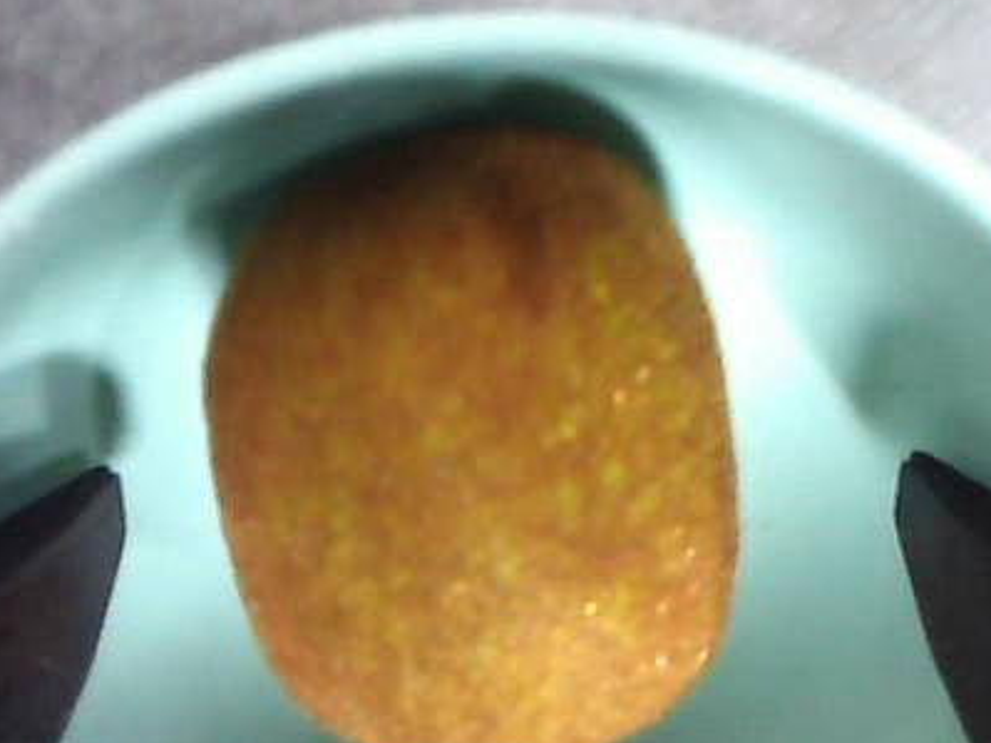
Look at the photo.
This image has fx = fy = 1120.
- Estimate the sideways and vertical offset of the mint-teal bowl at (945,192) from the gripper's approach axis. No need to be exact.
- Move 4 cm to the right and 3 cm up.
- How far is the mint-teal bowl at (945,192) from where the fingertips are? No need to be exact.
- That's about 6 cm.
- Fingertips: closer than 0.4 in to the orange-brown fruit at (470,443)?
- no
